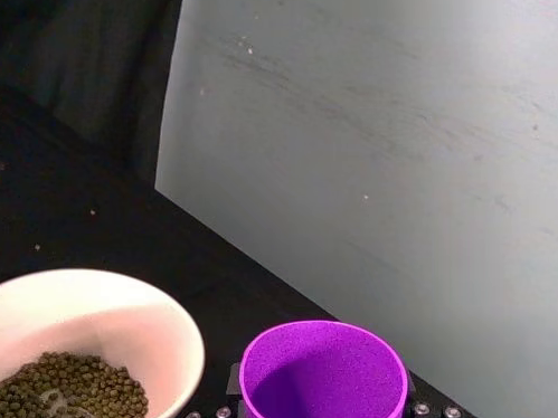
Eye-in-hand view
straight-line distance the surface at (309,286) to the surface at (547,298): 41 cm
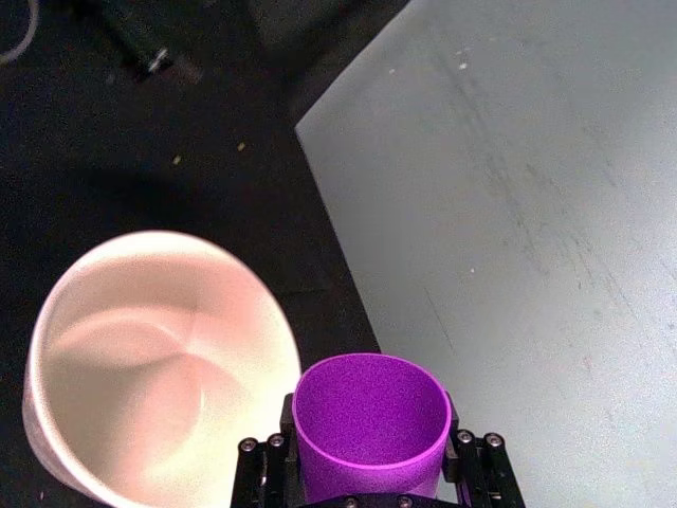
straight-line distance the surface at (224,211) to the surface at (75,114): 13 cm
